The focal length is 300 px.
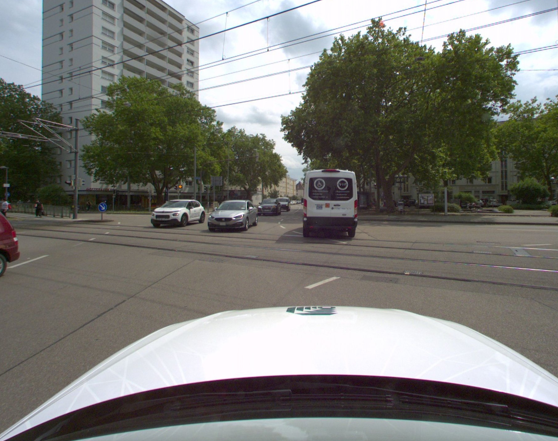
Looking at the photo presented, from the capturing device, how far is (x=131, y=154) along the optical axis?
45.4 meters

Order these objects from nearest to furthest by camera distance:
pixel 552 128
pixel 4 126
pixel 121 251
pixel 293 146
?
pixel 121 251 → pixel 293 146 → pixel 552 128 → pixel 4 126

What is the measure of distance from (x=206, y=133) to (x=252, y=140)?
1835 centimetres

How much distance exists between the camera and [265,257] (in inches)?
305

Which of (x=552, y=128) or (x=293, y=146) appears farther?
(x=552, y=128)

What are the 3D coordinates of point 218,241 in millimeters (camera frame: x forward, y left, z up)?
(10921, 2076, -695)

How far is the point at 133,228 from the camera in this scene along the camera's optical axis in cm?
1630

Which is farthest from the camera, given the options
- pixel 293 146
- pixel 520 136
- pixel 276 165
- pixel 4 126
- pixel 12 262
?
pixel 276 165

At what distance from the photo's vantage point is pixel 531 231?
1319cm

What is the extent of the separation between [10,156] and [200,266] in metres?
59.9

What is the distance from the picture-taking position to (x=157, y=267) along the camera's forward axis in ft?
22.9

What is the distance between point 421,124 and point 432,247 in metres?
18.5

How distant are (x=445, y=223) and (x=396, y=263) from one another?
602 inches

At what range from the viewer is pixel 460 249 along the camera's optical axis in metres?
8.11

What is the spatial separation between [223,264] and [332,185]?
4794 millimetres

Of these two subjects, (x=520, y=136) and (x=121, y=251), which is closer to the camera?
(x=121, y=251)

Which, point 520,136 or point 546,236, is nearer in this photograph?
point 546,236

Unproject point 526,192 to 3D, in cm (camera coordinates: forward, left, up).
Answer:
(3429, -3065, 329)

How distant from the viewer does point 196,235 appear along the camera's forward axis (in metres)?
12.8

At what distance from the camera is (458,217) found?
2194 centimetres

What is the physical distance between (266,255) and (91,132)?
183ft

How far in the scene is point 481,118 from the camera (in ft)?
72.4

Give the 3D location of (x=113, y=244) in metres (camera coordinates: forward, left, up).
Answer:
(10.75, 5.46, -0.74)
